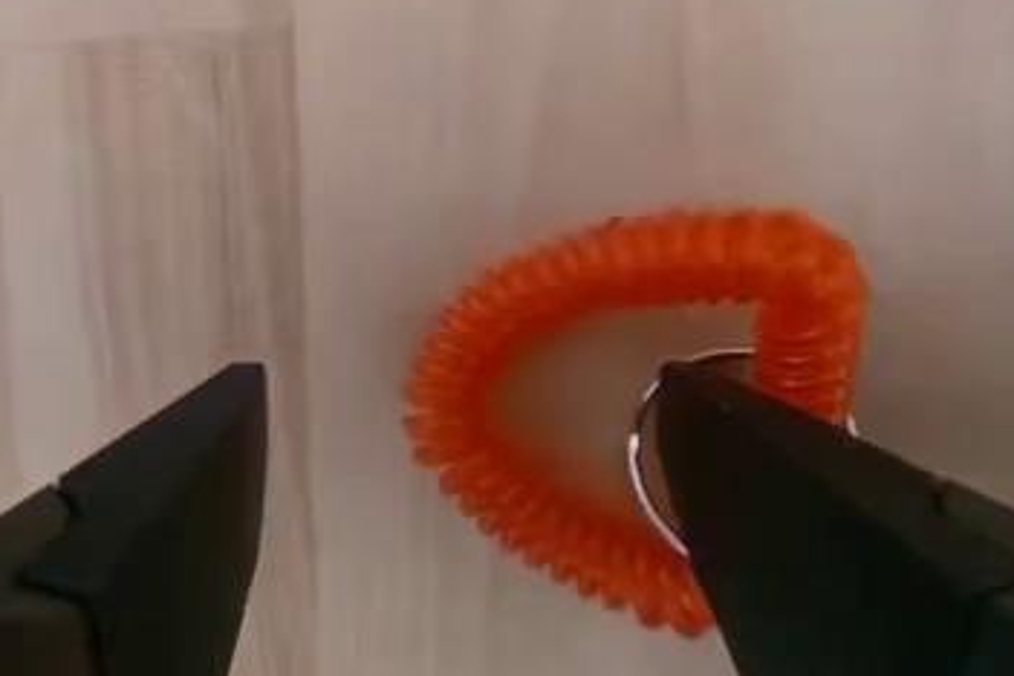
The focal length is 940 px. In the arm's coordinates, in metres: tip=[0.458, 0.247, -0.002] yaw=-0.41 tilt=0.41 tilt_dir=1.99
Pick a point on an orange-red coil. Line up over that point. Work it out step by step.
Orange-red coil: pixel (677, 255)
Where the gripper would land: (479, 404)
Gap right in the picture ≈ 0.022 m
Gap up in the picture ≈ 0.019 m
Picture right, in the arm's axes = (cos(yaw), sin(yaw)) = (cos(-0.41), sin(-0.41)) = (0.917, -0.399)
Picture up, in the arm's axes = (-sin(yaw), cos(yaw)) = (0.399, 0.917)
Move = gap right · picture right + gap up · picture up = 0.022 · (0.917, -0.399) + 0.019 · (0.399, 0.917) = (0.028, 0.009) m
Goal = tip + move = (0.458, 0.247) + (0.028, 0.009) = (0.486, 0.256) m
Distance to move = √(0.028² + 0.009²) = 0.029 m
Lined up already (within 0.02 m)? 0.029 ≥ 0.02, so no
